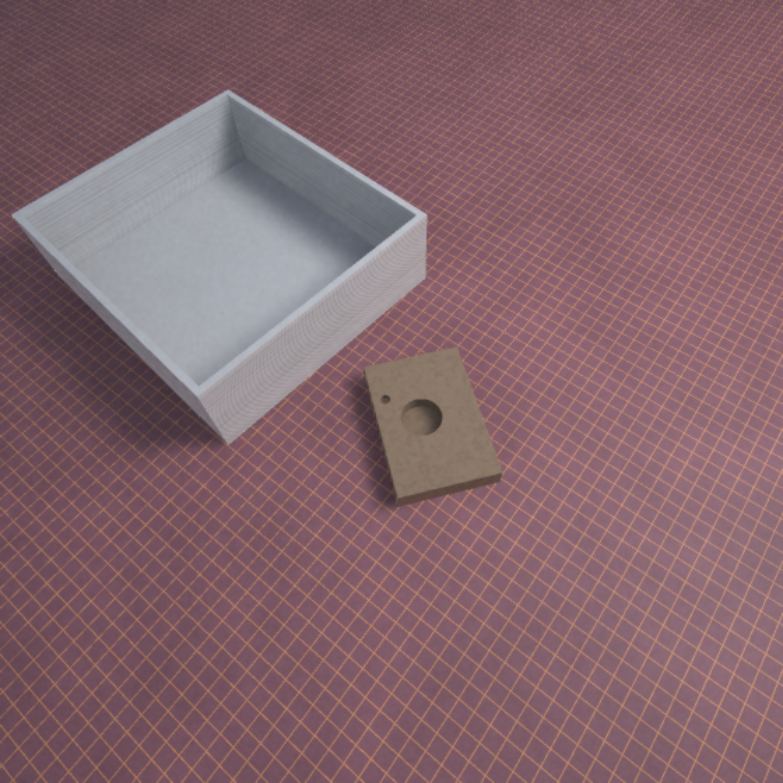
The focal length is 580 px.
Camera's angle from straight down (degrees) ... 30
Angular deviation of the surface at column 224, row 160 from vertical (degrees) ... 1
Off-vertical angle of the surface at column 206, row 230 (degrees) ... 90
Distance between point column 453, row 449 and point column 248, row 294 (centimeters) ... 18.7
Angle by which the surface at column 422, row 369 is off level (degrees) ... 0
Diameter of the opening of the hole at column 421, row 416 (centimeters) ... 2.5
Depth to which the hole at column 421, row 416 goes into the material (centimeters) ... 0.9
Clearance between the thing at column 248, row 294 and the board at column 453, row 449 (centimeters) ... 2.8
